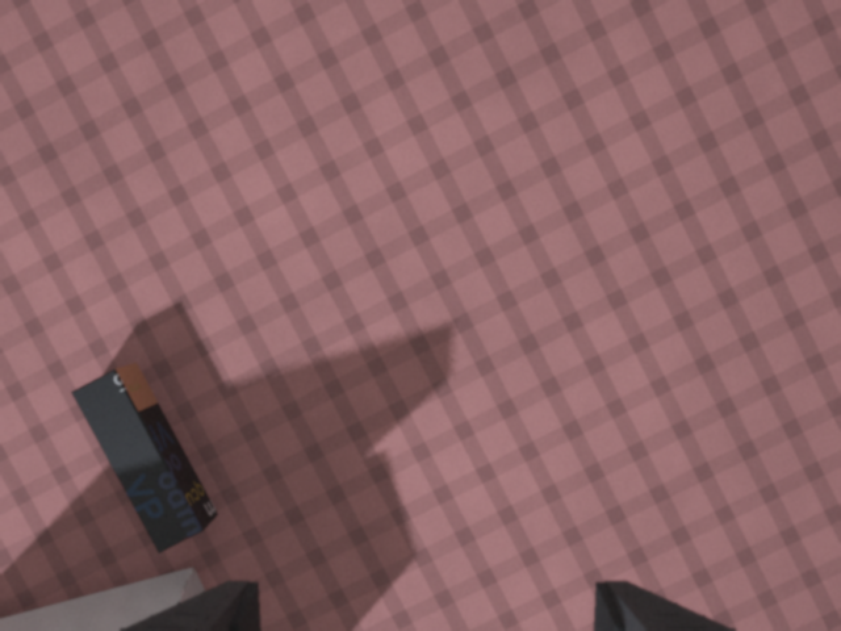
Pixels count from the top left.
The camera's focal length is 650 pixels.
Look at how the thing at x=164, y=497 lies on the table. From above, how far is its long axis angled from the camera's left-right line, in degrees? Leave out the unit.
63
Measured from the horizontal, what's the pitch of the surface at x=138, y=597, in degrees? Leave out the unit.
74
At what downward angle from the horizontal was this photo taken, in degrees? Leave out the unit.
86
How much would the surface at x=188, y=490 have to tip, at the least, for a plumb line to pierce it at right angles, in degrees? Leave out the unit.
89
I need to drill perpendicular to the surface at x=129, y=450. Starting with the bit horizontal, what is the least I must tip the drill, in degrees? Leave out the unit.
90
